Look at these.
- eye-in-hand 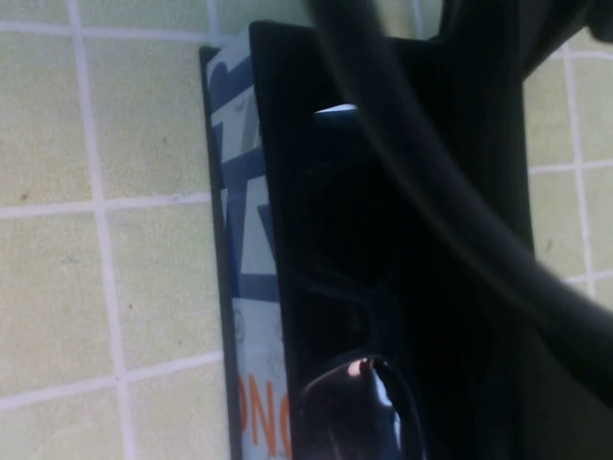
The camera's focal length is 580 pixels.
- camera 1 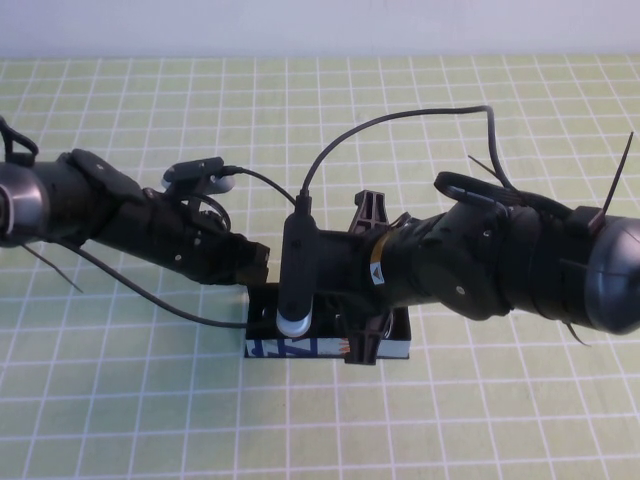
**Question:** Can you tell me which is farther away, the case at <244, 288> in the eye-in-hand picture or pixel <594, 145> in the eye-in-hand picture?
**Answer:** Pixel <594, 145> in the eye-in-hand picture

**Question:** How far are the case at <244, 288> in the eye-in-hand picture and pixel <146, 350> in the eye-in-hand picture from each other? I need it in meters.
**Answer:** 0.034 meters

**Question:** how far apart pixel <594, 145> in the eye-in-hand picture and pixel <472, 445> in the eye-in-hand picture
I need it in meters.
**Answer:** 0.140 meters

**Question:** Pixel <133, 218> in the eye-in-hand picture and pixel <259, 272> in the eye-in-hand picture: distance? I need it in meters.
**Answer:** 0.042 meters

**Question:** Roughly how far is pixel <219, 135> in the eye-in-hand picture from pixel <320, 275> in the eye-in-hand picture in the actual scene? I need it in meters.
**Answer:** 0.052 meters

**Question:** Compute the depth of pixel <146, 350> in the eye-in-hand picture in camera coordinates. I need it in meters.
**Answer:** 0.168 meters

